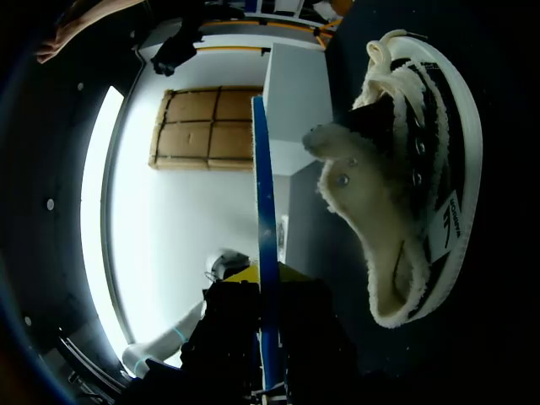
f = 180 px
Between the point at (220, 197) and the point at (294, 121), the one that lies farther from the camera is the point at (220, 197).
From where the picture was taken, the point at (208, 55) is about 4.9 feet away.
Taking depth into account, the point at (159, 267) and the point at (208, 55) are 7.8 feet apart.
